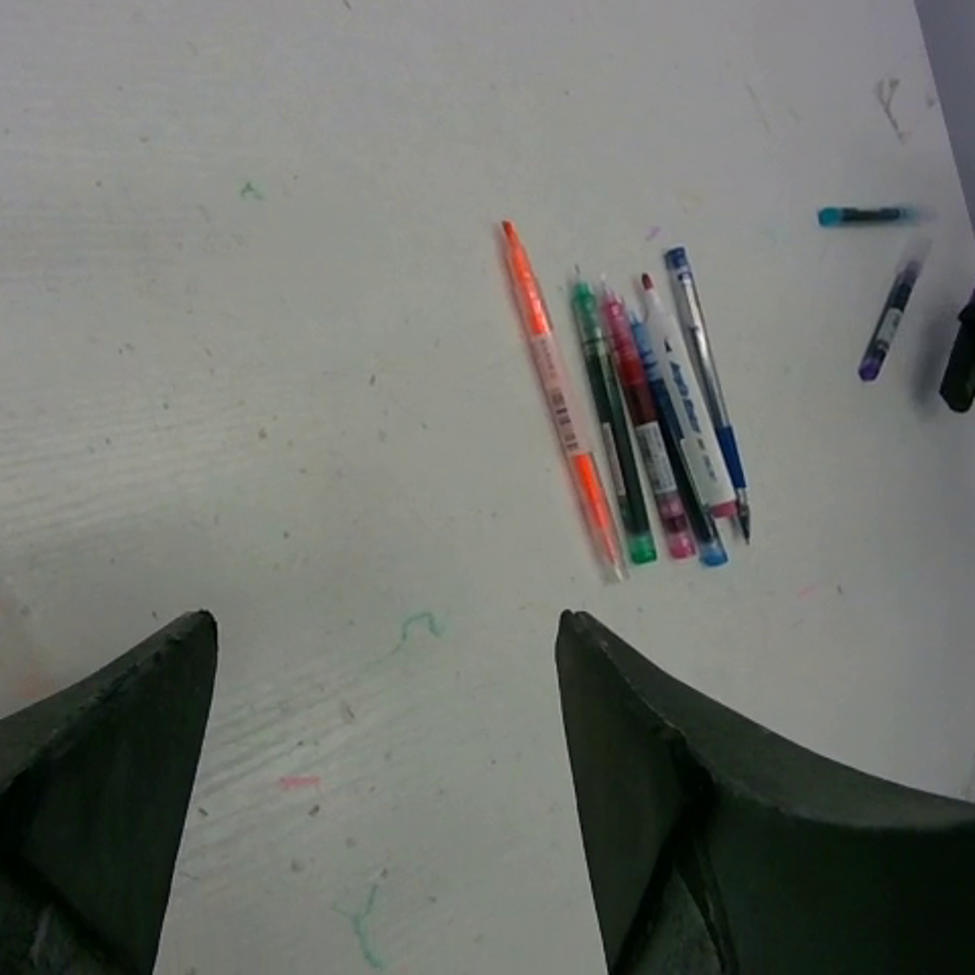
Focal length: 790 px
- Pick whichever of the green thin pen at (602,376) and the blue pen at (679,269) is closer to the fingertips.
- The green thin pen is nearest.
- The orange pen at (594,502): nearer than 3 in to the end effector's fingertips? (yes/no)
- no
